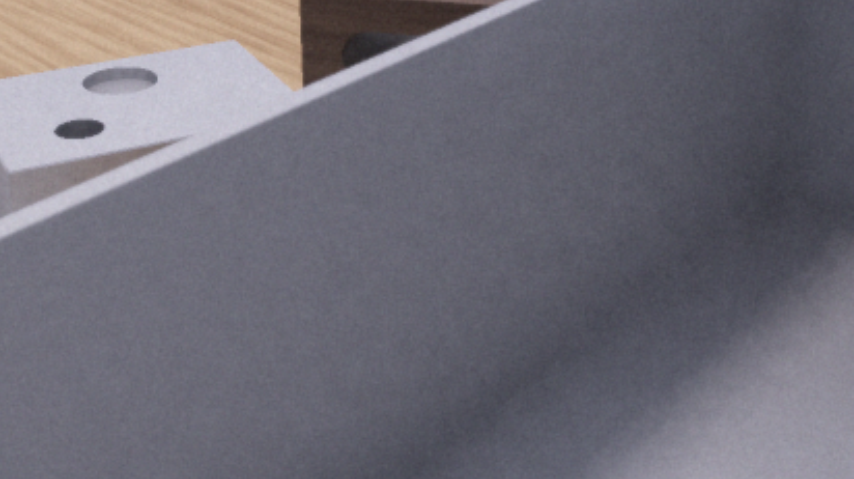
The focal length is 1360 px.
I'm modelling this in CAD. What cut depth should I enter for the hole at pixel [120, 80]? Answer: 0.4 cm
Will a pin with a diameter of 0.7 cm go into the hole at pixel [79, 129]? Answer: yes
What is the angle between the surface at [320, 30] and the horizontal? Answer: 90 deg
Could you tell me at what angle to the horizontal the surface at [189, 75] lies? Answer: 0 deg
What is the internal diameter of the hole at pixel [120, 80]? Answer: 2.1 cm
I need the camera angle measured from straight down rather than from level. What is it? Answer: 61 deg
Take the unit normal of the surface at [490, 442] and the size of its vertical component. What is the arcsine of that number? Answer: 90 deg
